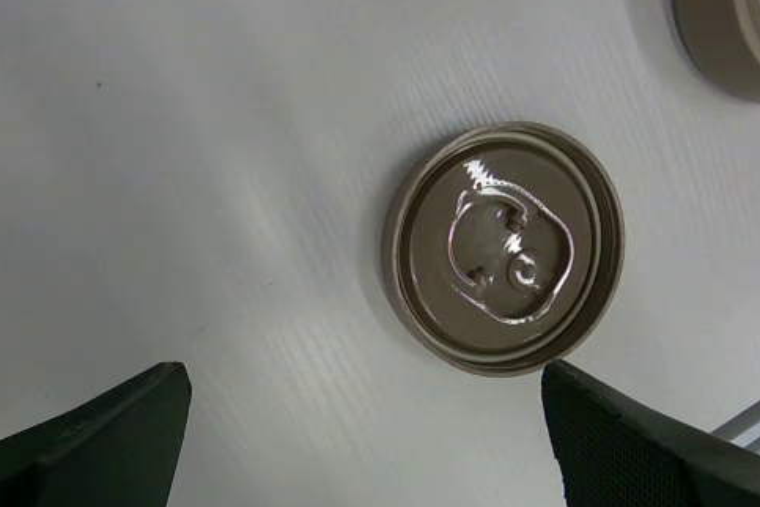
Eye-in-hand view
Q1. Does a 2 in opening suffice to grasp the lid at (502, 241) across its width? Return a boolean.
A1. false

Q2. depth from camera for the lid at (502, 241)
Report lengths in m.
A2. Roughly 0.290 m from the viewpoint.

